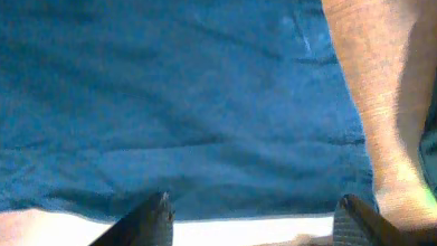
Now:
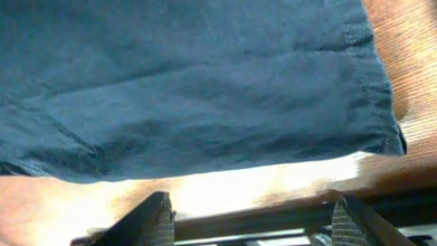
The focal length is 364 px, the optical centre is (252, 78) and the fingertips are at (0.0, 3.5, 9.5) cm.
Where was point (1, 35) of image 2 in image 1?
[84, 104]
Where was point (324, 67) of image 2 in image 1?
[329, 153]
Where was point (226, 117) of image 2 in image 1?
[249, 180]
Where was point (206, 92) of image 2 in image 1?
[238, 161]
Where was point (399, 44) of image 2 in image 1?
[375, 150]
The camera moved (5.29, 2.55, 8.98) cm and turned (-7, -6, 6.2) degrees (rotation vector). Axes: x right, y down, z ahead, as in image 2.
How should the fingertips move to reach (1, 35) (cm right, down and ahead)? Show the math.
In image 1: (84, 104)
Lens distortion: small
Without the rotation = (84, 104) rotated by (7, 6, -6.2) degrees = (130, 75)
Parallax in x = 130 − 1 = 129 px
Pixels from centre = 130 − 252 = -122 px
Depth = (focal length × move right − pixels from centre × move ahead) / parallax = (364 × 5.29 − (-122) × 8.98) / 129 = (1925.56 − (-1095.56)) / 129 = 3021.12 / 129 = 23.4 cm
Right of the camera ≈ -16.3 cm
Down from the camera ≈ -2.8 cm
From the fingertips = (right, down, depth) − fingertips = (-16.3, -2.8, 23.4) − (0.0, 3.5, 9.5) = (-16.3, -6.3, 13.9) cm
Between the fingers? no
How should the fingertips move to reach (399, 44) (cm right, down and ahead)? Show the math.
In image 1: (375, 150)
Lens distortion: small
Without the rotation = (375, 150) rotated by (7, 6, -6.2) degrees = (422, 91)
Parallax in y = 91 − 44 = 47 px
Pixels from centre = 91 − 78 = 13 px
Depth = (focal length × move down − pixels from centre × move ahead) / parallax = (364 × 2.55 − 13 × 8.98) / 47 = (928.2 − 116.74) / 47 = 811.46 / 47 = 17.3 cm
Right of the camera = (x − centre x) × depth / focal length = (399 − 252) × 17.3 / 364 = 7.0 cm
Down from the camera = (y − centre y) × depth / focal length = (44 − 78) × 17.3 / 364 = -1.6 cm
From the fingertips = (right, down, depth) − fingertips = (7.0, -1.6, 17.3) − (0.0, 3.5, 9.5) = (7.0, -5.1, 7.8) cm
Between the fingers? no
